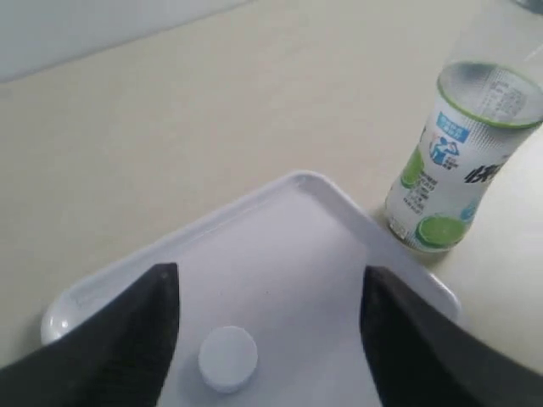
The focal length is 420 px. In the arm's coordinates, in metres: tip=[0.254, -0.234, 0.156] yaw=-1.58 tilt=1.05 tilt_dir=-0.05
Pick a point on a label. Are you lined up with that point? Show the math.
Label: at (461, 153)
Where the gripper would land if lowered vertically: below the picture
Error right in the picture ≈ 0.127 m
Error up in the picture ≈ 0.138 m
Picture right, in the arm's axes = (cos(yaw), sin(yaw)) = (cos(-1.58), sin(-1.58)) = (-0.009, -1.000)
Picture up, in the arm's axes = (-sin(yaw), cos(yaw)) = (1.000, -0.009)
Move = error right × picture right + error up × picture up = 0.127 × (-0.009, -1.000) + 0.138 × (1.000, -0.009) = (0.137, -0.128) m
Target = tip + move = (0.254, -0.234) + (0.137, -0.128) = (0.391, -0.362) m
Length of the move = √(0.137² + (-0.128)²) = 0.187 m
Lined up (within 0.02 m)? 0.187 ≥ 0.02, so no
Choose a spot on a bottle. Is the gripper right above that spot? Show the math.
Bottle: at (489, 97)
Where the gripper would land if lowered vertically: below the picture
Error right in the picture ≈ 0.127 m
Error up in the picture ≈ 0.141 m
Picture right, in the arm's axes = (cos(yaw), sin(yaw)) = (cos(-1.58), sin(-1.58)) = (-0.009, -1.000)
Picture up, in the arm's axes = (-sin(yaw), cos(yaw)) = (1.000, -0.009)
Move = error right × picture right + error up × picture up = 0.127 × (-0.009, -1.000) + 0.141 × (1.000, -0.009) = (0.140, -0.128) m
Target = tip + move = (0.254, -0.234) + (0.140, -0.128) = (0.394, -0.362) m
Length of the move = √(0.140² + (-0.128)²) = 0.190 m
Lined up (within 0.02 m)? 0.190 ≥ 0.02, so no
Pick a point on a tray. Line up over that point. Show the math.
Tray: at (272, 264)
Where the gripper would land if lowered vertically: below the picture
Error right in the picture ≈ 0.012 m
Error up in the picture ≈ 0.117 m
Picture right, in the arm's axes = (cos(yaw), sin(yaw)) = (cos(-1.58), sin(-1.58)) = (-0.009, -1.000)
Picture up, in the arm's axes = (-sin(yaw), cos(yaw)) = (1.000, -0.009)
Move = error right × picture right + error up × picture up = 0.012 × (-0.009, -1.000) + 0.117 × (1.000, -0.009) = (0.117, -0.013) m
Target = tip + move = (0.254, -0.234) + (0.117, -0.013) = (0.371, -0.247) m
Length of the move = √(0.117² + (-0.013)²) = 0.118 m
Lined up before the move (within 0.02 m)? 0.118 ≥ 0.02, so no
